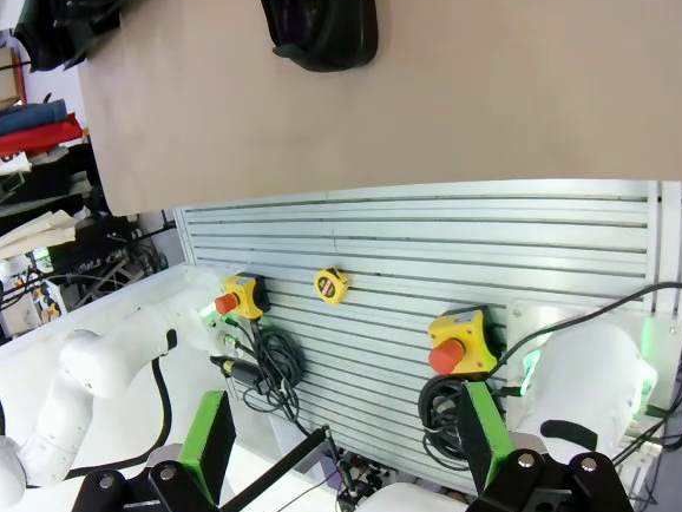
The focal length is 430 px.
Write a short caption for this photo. Robot workstation seen from above a gripper
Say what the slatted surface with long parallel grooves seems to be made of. It seems to be made of metal, probably aluminium.
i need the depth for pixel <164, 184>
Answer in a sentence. From the lens, pixel <164, 184> is about 73.8 centimeters away.
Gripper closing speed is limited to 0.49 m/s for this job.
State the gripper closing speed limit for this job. The gripper closing speed limit is 0.49 m/s.
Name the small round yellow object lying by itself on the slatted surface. A tape measure
